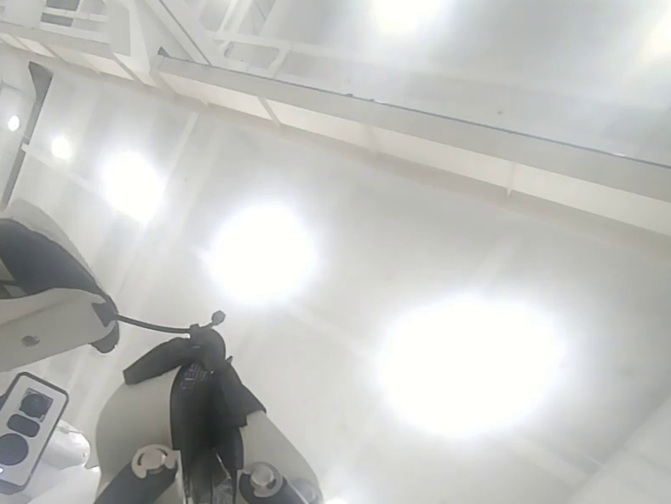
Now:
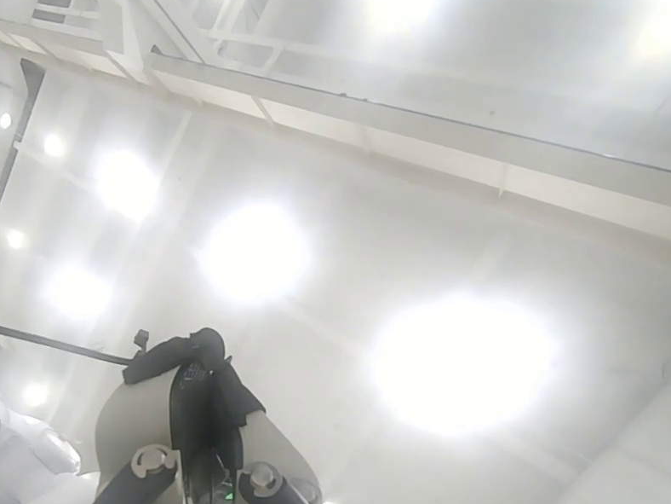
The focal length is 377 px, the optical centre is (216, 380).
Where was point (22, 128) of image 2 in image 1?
[30, 130]
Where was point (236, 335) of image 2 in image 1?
[240, 336]
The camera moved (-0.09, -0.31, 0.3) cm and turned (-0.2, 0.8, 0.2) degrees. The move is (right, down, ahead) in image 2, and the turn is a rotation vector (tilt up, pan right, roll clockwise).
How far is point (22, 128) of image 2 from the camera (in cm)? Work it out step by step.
In image 1: (30, 130)
Lens distortion: small
With the camera's turn undone = (30, 130) rotated by (0.2, -0.8, -0.2) degrees = (22, 127)
Shift in y = 127 - 128 = -1 px, too small to triangulate
Depth ≈ 459.4 cm
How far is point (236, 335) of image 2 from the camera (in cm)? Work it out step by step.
In image 1: (240, 336)
Lens distortion: small
With the camera's turn undone = (240, 336) rotated by (0.2, -0.8, -0.2) degrees = (235, 335)
Shift in x = 235 - 236 = -1 px, too small to triangulate
Depth ≈ 292.2 cm
